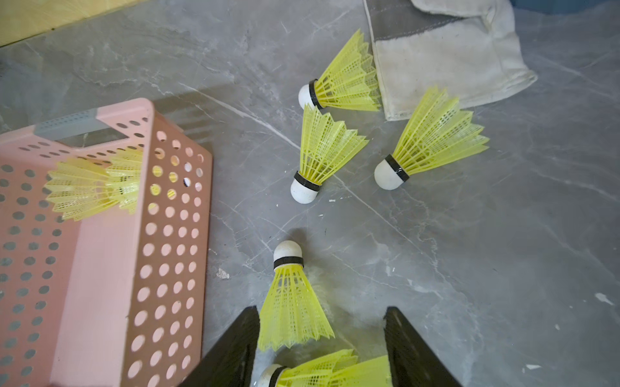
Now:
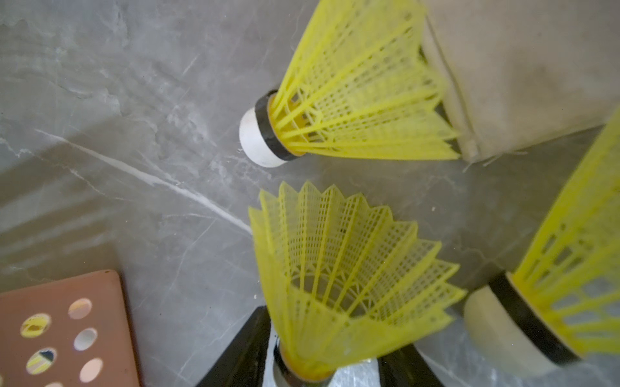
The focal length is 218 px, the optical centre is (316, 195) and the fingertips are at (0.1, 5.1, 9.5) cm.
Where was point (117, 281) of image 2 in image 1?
[212, 157]
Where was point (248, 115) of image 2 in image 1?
[304, 87]
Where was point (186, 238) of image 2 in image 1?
[255, 143]
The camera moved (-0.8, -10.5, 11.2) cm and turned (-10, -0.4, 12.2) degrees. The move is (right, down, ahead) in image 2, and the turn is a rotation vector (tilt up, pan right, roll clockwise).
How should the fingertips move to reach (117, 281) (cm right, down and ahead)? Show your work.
Same point in image 1: (212, 157)
Lens distortion: small, but non-square pixels can throw off triangulation
Estimated depth: about 13.0 cm
Right of the camera: about -12.0 cm
Down from the camera: about 4.8 cm
Offset = (right, down, depth) - fingertips = (-12.0, 4.8, 13.0) - (0.1, 5.1, 9.5) = (-12.1, -0.3, 3.5) cm
Between the fingers? no
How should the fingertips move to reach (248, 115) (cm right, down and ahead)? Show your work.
Same point in image 1: (304, 87)
Lens distortion: small, but non-square pixels can throw off triangulation
Estimated depth: about 8.9 cm
Right of the camera: about -2.8 cm
Down from the camera: about -3.0 cm
Offset = (right, down, depth) - fingertips = (-2.8, -3.0, 8.9) - (0.1, 5.1, 9.5) = (-2.9, -8.1, -0.6) cm
Between the fingers? no
